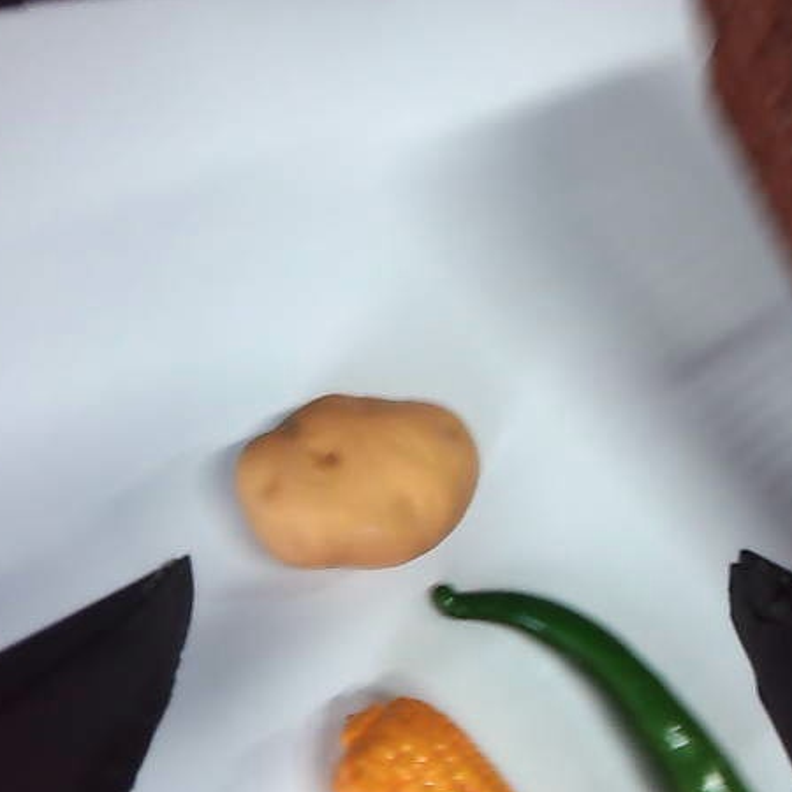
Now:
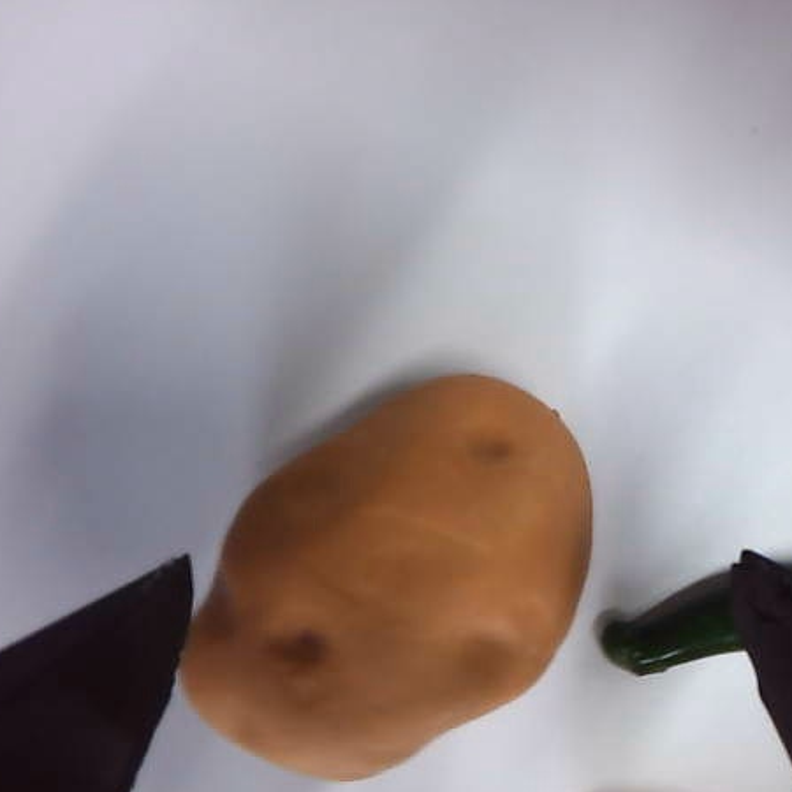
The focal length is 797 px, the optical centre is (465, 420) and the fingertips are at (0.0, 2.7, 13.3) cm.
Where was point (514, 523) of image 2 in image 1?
[448, 460]
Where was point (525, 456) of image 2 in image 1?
[462, 443]
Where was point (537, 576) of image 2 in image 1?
[445, 491]
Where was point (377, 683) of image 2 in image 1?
[354, 491]
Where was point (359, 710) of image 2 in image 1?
[338, 500]
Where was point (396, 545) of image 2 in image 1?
[393, 436]
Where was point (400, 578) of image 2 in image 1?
[390, 449]
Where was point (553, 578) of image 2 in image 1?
[450, 499]
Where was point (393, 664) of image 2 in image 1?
[366, 486]
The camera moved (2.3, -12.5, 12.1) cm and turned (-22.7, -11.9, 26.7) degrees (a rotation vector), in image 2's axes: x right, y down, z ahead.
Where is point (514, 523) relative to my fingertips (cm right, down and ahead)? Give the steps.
Match in image 1: (448, 460)
Lens distortion: small
Without the rotation = (448, 460) rotated by (22.7, 11.9, -26.7) degrees = (559, 105)
Disparity in y = 105 - 523 = -418 px
Pixels from centre = 105 - 420 = -315 px
Depth = (focal length × move down - pixels from centre × move ahead) / disparity = (797 × (-12.5) - (-315) × 12.1) / (-418) = (-9962.5 - (-3811.5)) / (-418) = -6151 / (-418) = 14.7 cm
Right of the camera = (x - centre x) × depth / focal length = (514 - 465) × 14.7 / 797 = 0.9 cm
Down from the camera = (y - centre y) × depth / focal length = (523 - 420) × 14.7 / 797 = 1.9 cm
From the fingertips = (right, down, depth) - fingertips = (0.9, 1.9, 14.7) - (0.0, 2.7, 13.3) = (0.9, -0.8, 1.4) cm
Between the fingers? no
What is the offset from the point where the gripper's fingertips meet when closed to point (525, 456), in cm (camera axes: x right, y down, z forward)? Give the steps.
Match in image 1: (462, 443)
Lens distortion: small
Without the rotation = (462, 443) rotated by (22.7, 11.9, -26.7) degrees = (565, 79)
Disparity in y = 79 - 456 = -377 px
Pixels from centre = 79 - 420 = -341 px
Depth = (focal length × move down - pixels from centre × move ahead) / disparity = (797 × (-12.5) - (-341) × 12.1) / (-377) = (-9962.5 - (-4126.1)) / (-377) = -5836.4 / (-377) = 15.5 cm
Right of the camera = (x - centre x) × depth / focal length = (525 - 465) × 15.5 / 797 = 1.2 cm
Down from the camera = (y - centre y) × depth / focal length = (456 - 420) × 15.5 / 797 = 0.7 cm
From the fingertips = (right, down, depth) - fingertips = (1.2, 0.7, 15.5) - (0.0, 2.7, 13.3) = (1.2, -2.0, 2.2) cm
Between the fingers? no
